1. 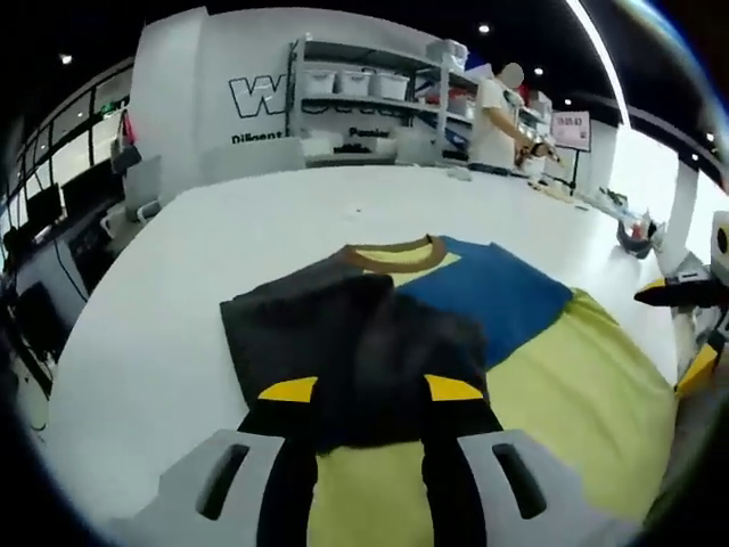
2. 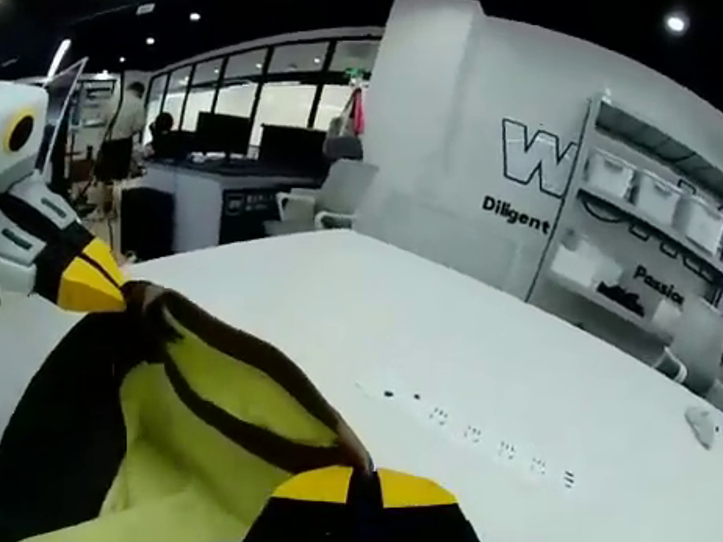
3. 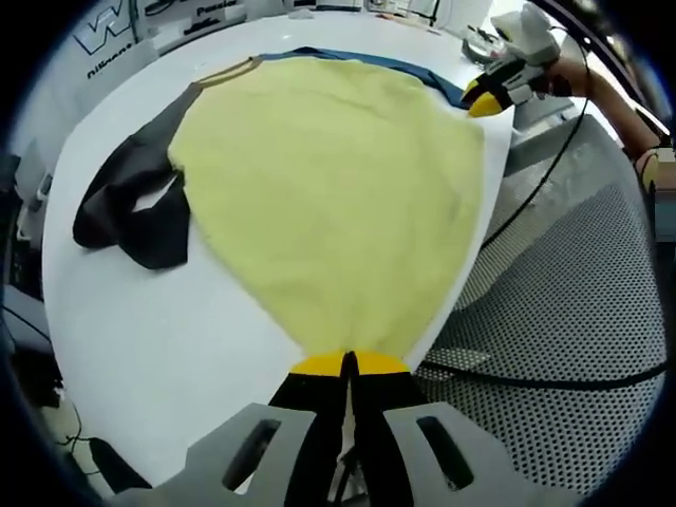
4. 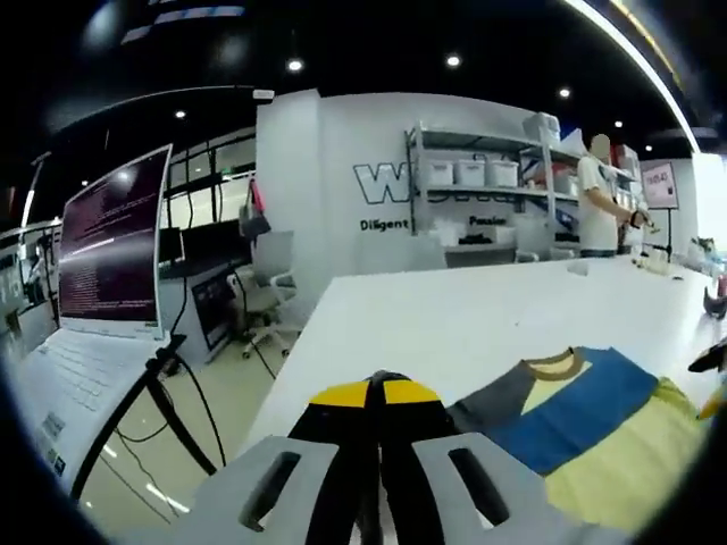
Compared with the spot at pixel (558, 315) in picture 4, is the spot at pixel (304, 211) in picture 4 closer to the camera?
no
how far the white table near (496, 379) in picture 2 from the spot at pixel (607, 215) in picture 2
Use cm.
220.8
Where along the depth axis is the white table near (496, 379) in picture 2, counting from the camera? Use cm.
40.8
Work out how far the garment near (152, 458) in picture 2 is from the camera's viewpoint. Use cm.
16.8
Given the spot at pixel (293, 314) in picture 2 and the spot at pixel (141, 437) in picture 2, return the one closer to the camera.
spot at pixel (141, 437) in picture 2
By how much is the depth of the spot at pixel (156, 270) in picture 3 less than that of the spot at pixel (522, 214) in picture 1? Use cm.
39.5
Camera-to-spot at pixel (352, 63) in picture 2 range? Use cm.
307.8
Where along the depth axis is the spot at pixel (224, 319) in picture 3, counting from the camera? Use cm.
12.1
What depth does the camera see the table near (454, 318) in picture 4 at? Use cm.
52.9
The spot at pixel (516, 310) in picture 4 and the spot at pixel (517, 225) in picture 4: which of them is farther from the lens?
spot at pixel (517, 225) in picture 4
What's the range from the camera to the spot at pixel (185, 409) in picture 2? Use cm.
16.2
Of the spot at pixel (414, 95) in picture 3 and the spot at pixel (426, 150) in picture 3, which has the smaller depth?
spot at pixel (426, 150) in picture 3
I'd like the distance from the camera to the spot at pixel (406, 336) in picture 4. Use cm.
47.1
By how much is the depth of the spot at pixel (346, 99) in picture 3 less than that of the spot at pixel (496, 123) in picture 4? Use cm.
215.5
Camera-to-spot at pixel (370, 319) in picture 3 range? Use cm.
13.3
